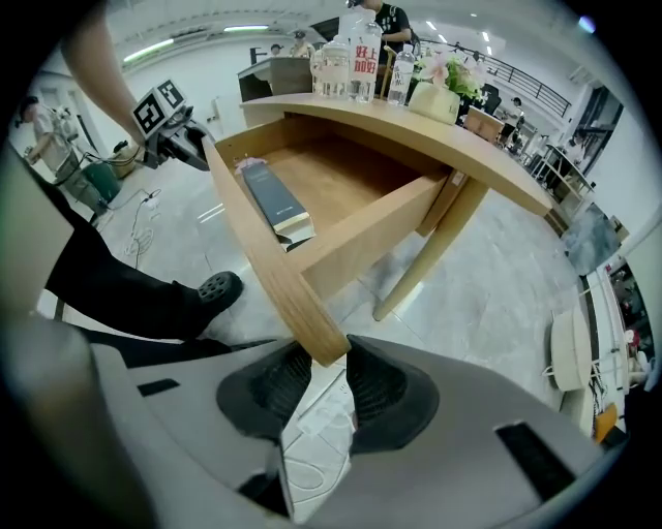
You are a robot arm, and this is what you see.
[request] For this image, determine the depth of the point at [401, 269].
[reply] 21.8 inches.
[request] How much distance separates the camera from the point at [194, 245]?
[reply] 23.1 inches.
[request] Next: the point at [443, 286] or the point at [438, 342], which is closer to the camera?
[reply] The point at [438, 342].
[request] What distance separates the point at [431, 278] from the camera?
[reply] 21.2 inches.
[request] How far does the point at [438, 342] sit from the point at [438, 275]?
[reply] 10.1 inches.
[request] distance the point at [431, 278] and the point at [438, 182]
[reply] 20.0 inches.
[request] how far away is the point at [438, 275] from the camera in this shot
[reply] 21.5 inches.
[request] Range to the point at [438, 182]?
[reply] 5.4 inches.
